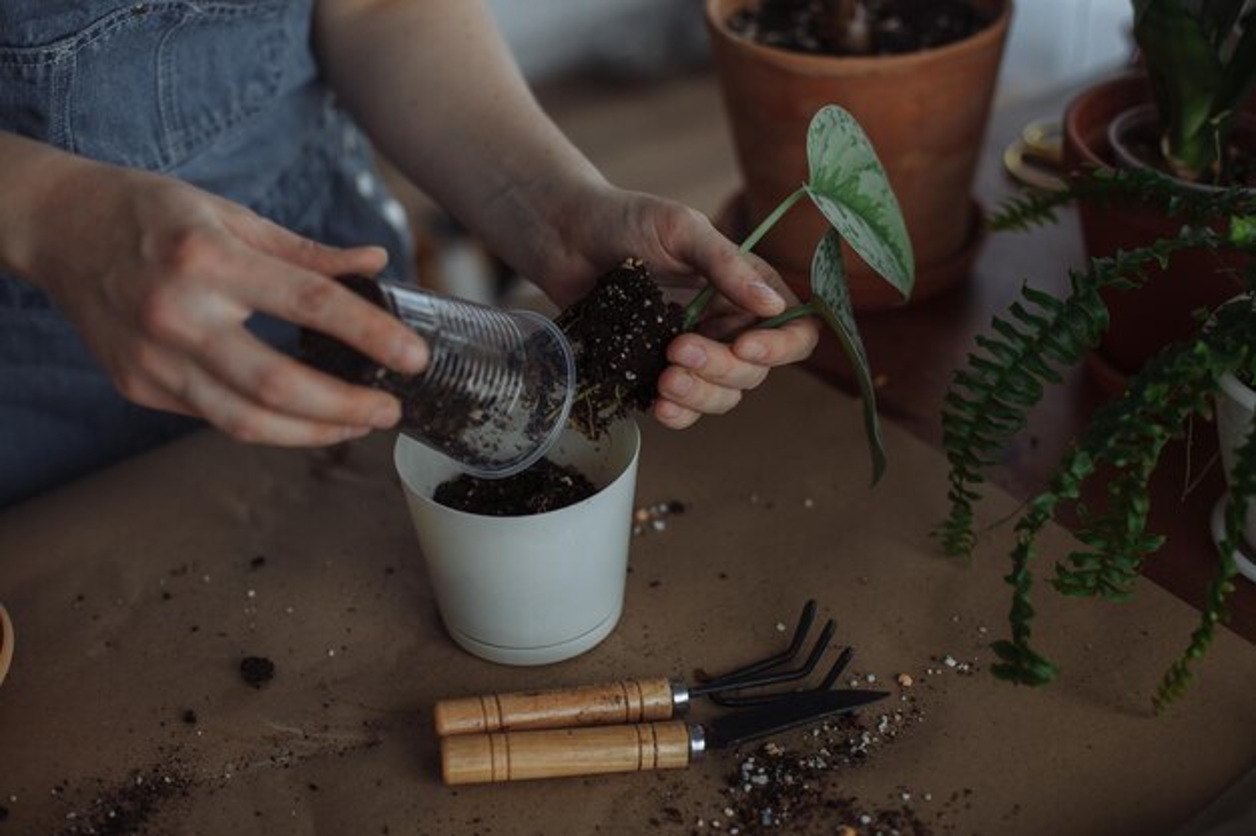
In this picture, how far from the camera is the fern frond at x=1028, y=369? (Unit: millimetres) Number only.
866
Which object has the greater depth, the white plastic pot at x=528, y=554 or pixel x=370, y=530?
pixel x=370, y=530
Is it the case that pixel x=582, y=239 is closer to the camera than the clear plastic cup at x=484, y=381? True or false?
false
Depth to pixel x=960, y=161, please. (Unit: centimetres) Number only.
109.0
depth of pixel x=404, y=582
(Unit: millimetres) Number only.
941
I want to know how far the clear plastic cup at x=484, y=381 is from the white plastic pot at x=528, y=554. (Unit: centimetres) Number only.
7.9
